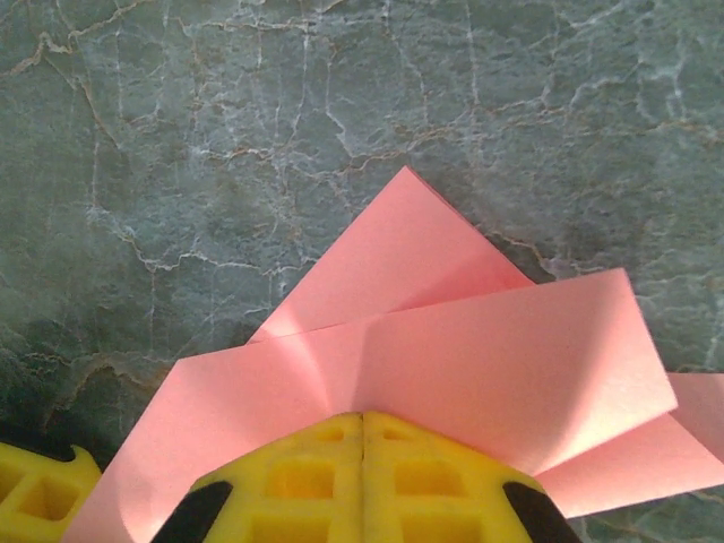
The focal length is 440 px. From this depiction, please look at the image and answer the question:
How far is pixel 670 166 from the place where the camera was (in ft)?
0.24

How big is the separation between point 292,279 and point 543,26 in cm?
7.1

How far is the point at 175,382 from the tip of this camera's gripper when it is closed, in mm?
43

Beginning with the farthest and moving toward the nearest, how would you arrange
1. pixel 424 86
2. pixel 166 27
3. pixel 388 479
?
pixel 166 27 → pixel 424 86 → pixel 388 479

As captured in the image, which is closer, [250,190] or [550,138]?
[550,138]

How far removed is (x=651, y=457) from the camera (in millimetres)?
69

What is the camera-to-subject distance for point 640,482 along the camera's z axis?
70 mm

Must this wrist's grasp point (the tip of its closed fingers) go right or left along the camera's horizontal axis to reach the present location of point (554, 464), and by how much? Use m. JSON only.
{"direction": "right", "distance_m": 0.029}

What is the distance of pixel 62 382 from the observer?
128 mm

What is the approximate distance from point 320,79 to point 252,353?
0.06 m

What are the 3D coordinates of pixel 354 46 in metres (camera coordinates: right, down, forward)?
(-0.003, -0.047, 0.094)

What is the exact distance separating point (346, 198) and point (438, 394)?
4.4 cm

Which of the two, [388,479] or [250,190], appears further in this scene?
[250,190]

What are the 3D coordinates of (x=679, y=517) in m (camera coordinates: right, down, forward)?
(0.054, 0.043, 0.075)

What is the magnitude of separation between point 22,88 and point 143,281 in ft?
0.24

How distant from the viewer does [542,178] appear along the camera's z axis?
0.269 ft

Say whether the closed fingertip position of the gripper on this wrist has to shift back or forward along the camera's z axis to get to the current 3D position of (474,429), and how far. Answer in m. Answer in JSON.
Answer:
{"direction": "back", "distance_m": 0.018}

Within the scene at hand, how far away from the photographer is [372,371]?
8.9 cm

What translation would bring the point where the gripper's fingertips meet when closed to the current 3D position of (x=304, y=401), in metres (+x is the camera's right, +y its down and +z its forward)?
(-0.014, -0.007, 0.002)

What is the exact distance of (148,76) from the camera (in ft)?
0.38

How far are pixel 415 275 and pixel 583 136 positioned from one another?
40 mm

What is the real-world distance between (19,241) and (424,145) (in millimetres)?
126

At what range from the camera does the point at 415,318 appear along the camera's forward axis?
84 millimetres

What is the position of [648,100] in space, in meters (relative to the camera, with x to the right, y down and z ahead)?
(0.049, -0.029, 0.076)

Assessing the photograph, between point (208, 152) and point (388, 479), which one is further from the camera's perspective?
point (208, 152)

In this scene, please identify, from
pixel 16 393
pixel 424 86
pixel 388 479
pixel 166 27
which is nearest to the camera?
pixel 388 479

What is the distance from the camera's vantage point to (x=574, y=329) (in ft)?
0.22
